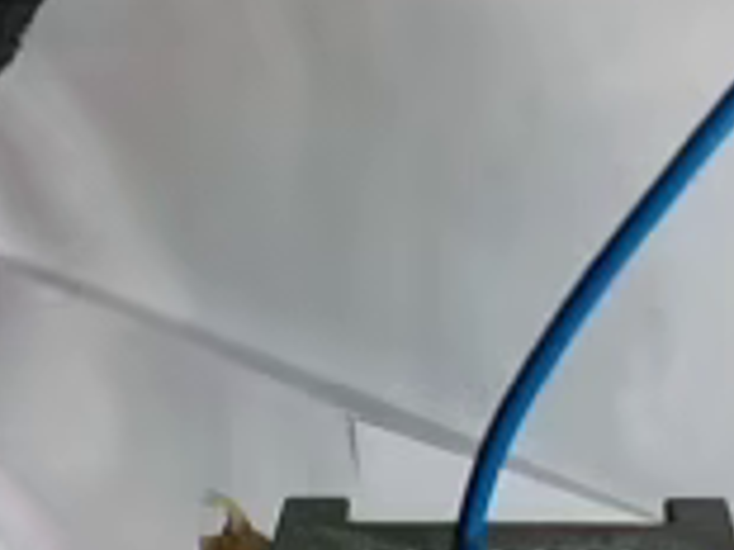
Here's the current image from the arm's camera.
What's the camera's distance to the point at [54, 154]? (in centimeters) That's 55 cm.
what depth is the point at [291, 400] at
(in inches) Approximately 21 in.
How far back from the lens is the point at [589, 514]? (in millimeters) Around 469 mm.
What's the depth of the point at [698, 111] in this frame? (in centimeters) It's roughly 41 cm from the lens.
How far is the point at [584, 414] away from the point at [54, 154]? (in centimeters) The distance is about 23 cm.
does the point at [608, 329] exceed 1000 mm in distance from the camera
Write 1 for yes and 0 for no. 0
